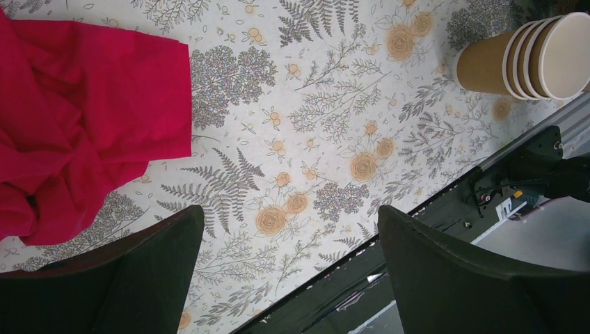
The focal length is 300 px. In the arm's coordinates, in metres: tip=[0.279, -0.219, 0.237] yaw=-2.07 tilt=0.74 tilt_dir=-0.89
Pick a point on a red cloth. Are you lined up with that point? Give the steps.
Red cloth: at (76, 132)
Going straight down, the gripper lands at: (232, 149)
Offset right in the picture ≈ -0.149 m
Offset up in the picture ≈ 0.026 m
Picture right, in the arm's axes = (cos(yaw), sin(yaw)) = (cos(-2.07), sin(-2.07)) = (-0.479, -0.878)
Picture up, in the arm's axes = (-sin(yaw), cos(yaw)) = (0.878, -0.479)
Move = offset right · picture right + offset up · picture up = -0.149 · (-0.479, -0.878) + 0.026 · (0.878, -0.479) = (0.094, 0.118) m
Target = tip + move = (0.279, -0.219) + (0.094, 0.118) = (0.373, -0.101) m
Distance to move = √(0.094² + 0.118²) = 0.151 m
Lined up (within 0.02 m)? 0.151 ≥ 0.02, so no
